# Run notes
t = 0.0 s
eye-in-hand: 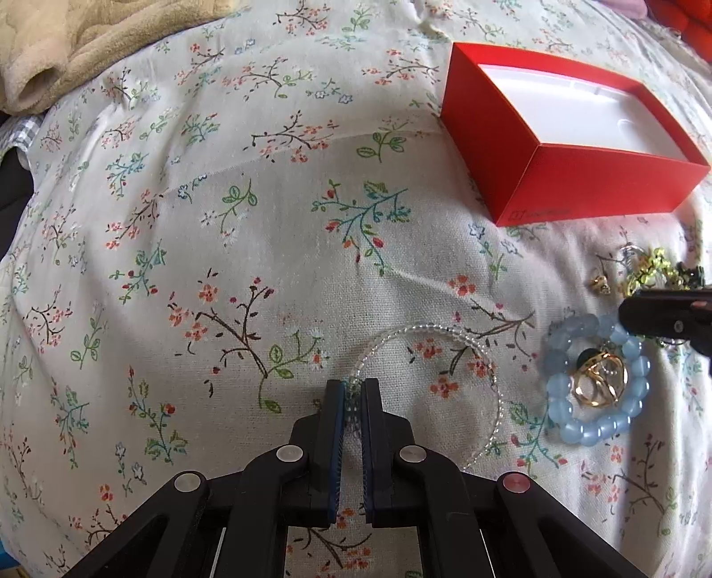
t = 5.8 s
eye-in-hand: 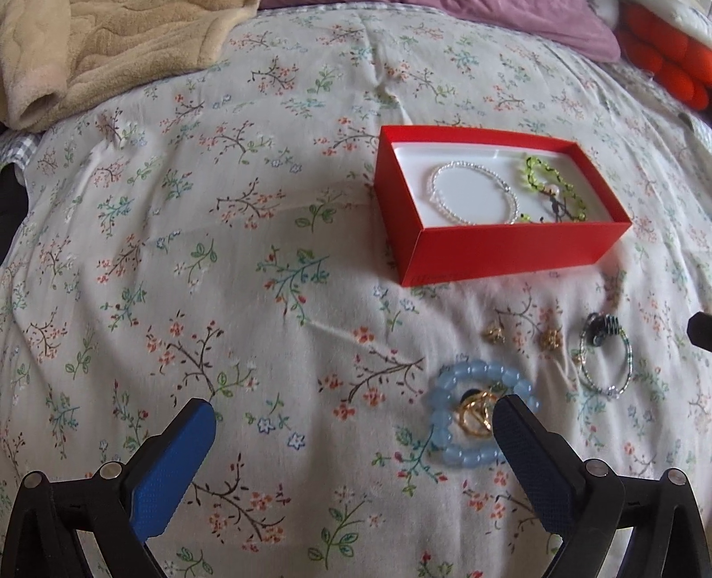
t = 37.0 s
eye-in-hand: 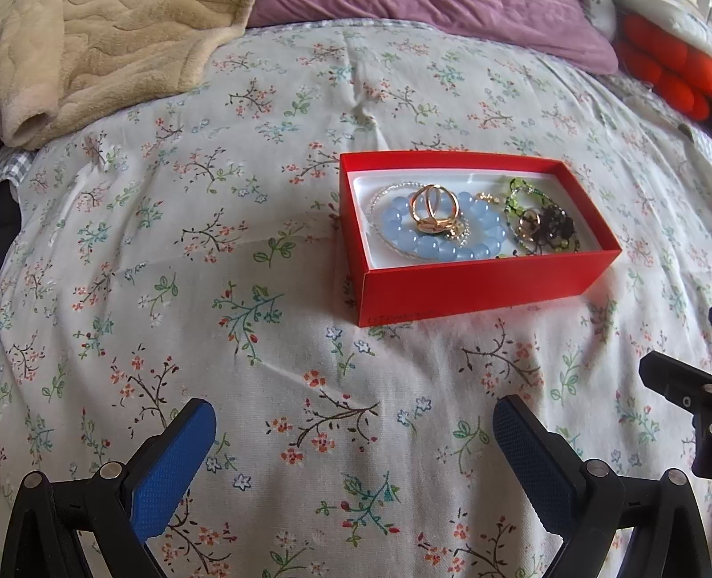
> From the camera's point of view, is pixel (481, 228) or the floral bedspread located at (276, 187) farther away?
the floral bedspread located at (276, 187)
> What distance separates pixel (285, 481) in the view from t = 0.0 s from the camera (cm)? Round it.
approximately 7 cm
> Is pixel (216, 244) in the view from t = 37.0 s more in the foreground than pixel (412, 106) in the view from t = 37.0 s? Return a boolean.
true
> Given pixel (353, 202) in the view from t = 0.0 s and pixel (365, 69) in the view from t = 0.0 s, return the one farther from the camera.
pixel (365, 69) in the view from t = 0.0 s
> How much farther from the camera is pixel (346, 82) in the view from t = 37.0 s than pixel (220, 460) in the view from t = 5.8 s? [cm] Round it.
15 cm
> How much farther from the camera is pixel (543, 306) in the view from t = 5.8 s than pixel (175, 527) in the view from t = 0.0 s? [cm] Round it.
16 cm
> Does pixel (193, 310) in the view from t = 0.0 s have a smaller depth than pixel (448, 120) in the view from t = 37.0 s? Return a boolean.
true
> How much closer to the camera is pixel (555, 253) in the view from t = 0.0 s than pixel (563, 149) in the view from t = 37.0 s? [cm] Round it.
15 cm
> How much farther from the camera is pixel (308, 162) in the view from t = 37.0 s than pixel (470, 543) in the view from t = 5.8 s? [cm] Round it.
13 cm
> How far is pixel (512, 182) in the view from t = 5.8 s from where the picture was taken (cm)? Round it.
approximately 22 cm
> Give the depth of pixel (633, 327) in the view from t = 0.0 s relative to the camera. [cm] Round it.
approximately 13 cm
